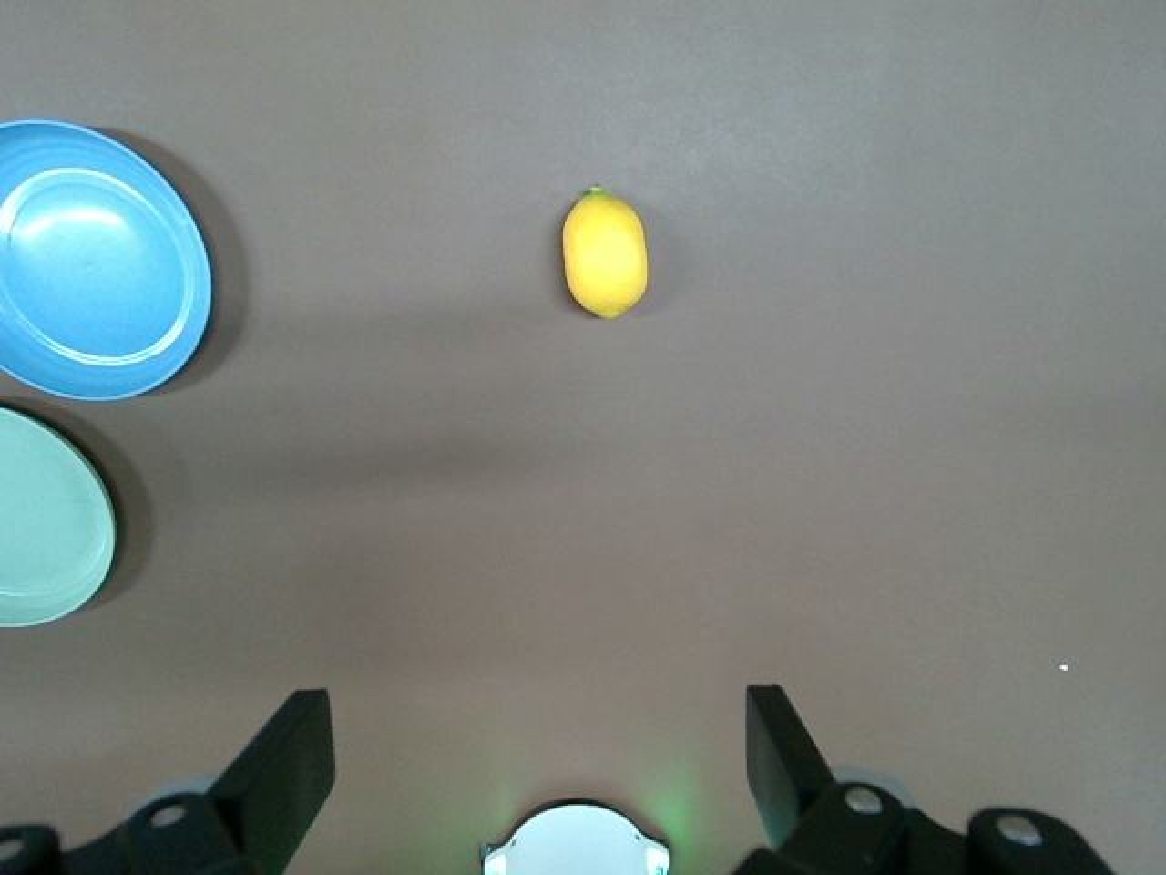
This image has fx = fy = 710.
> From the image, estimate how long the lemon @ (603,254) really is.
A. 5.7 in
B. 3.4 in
B.
